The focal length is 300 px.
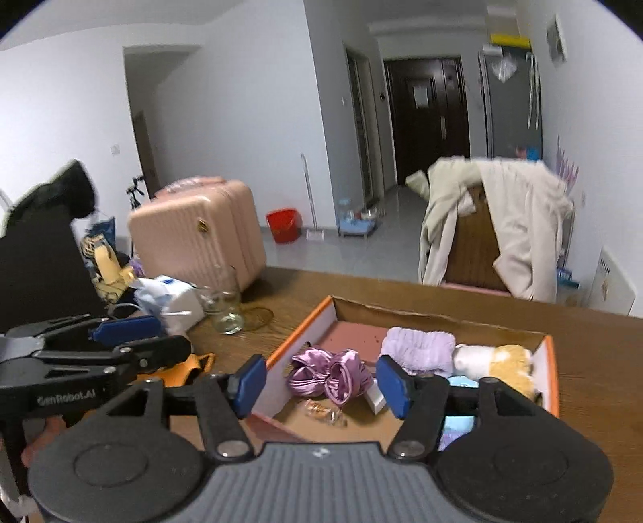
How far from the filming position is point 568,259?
140.1cm

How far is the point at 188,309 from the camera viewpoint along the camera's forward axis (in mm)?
542

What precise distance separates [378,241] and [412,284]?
2.21 meters

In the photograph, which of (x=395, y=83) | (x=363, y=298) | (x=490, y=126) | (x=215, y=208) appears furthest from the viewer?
(x=395, y=83)

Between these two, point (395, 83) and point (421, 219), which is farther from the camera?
point (395, 83)

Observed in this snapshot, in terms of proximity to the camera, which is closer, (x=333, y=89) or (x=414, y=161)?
(x=333, y=89)

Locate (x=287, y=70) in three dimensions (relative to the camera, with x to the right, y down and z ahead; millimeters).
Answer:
(-333, -2020, 2189)

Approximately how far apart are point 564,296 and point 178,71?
4.28 m

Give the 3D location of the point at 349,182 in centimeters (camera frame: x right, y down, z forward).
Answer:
(27.4, -116.2, 305.2)

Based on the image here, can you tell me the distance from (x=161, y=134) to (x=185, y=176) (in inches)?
29.40

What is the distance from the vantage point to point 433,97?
3.48m

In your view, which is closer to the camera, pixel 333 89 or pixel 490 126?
pixel 490 126

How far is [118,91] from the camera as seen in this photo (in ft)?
5.72

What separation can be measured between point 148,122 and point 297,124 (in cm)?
245.7

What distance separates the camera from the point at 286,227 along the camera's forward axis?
2.86 m

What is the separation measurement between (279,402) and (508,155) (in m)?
2.86

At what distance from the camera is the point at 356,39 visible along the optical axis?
106.97 inches

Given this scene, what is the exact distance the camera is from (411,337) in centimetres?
36.7

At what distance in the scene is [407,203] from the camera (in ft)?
12.08

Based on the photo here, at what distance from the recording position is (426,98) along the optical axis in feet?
11.58

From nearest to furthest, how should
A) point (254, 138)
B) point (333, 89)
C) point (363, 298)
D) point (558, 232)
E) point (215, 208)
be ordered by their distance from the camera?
1. point (215, 208)
2. point (363, 298)
3. point (558, 232)
4. point (333, 89)
5. point (254, 138)

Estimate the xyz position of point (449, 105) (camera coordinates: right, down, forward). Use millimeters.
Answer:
(1831, -2676, 3439)

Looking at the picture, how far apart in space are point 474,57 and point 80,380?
4.81 m
